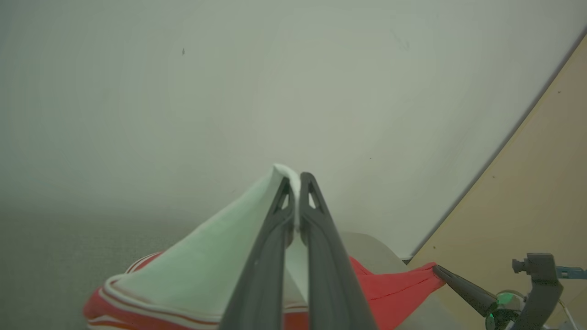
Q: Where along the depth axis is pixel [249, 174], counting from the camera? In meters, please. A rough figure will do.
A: 0.53 m
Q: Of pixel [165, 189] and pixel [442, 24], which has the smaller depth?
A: Pixel [165, 189]
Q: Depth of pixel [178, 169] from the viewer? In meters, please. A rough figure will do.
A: 0.45 m
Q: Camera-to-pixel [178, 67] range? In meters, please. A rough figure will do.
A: 0.36 m
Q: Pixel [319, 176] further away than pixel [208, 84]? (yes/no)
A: Yes
